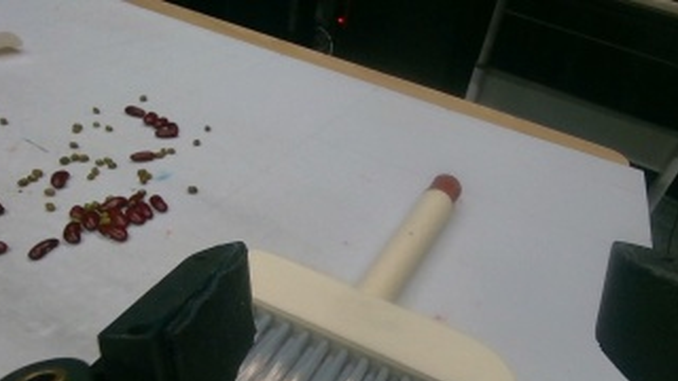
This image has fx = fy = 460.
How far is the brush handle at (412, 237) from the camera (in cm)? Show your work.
Real size ≈ 2.1 cm
Edges: (398, 228), (426, 246)
Size in the image = √((426 - 398)² + (246 - 228)²) = 33 px
Depth = focal length · real size / size in the image = 460 · 2.1 / 33 = 29.3 cm
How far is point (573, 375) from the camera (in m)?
0.239
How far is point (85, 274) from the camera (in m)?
0.228
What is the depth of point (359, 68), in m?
0.575
